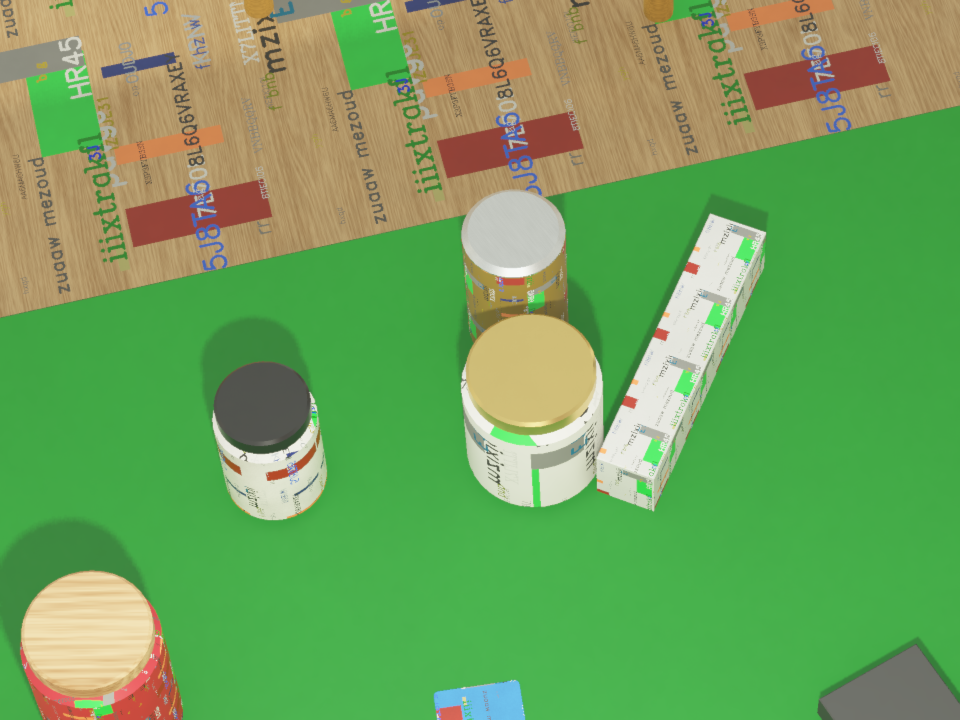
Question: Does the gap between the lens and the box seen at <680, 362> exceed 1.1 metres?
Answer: Yep.

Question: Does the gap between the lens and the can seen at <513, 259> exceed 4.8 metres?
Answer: Nope.

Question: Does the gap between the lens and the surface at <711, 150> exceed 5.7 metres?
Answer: Nope.

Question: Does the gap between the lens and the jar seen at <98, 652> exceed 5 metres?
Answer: Nope.

